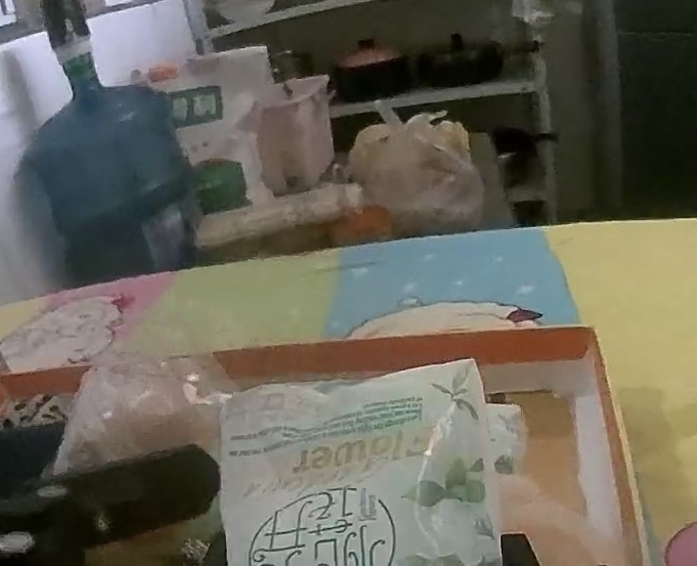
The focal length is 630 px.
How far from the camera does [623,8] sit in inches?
58.18

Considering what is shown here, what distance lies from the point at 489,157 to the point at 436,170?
33.7cm

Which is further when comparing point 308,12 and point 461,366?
point 308,12

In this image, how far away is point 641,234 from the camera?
361 millimetres

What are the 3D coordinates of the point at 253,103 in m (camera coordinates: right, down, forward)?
(-0.207, -0.395, 1.334)

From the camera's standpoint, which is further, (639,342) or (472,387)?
(639,342)

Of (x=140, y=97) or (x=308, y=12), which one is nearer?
(x=140, y=97)

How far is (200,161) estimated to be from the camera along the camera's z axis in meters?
1.320

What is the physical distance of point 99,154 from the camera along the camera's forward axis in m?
0.984

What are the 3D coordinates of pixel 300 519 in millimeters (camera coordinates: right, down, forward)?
(-8, 40, 101)

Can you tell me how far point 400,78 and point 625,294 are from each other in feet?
5.676

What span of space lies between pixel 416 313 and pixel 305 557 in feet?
0.789

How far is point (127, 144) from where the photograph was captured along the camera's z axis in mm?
989

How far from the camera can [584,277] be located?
329mm

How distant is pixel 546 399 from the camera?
9.46 inches

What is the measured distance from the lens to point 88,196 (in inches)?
39.96

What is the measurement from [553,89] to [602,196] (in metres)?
0.390

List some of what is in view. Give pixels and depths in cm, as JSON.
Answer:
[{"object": "tissue pack", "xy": [364, 556], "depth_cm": 9.3}]
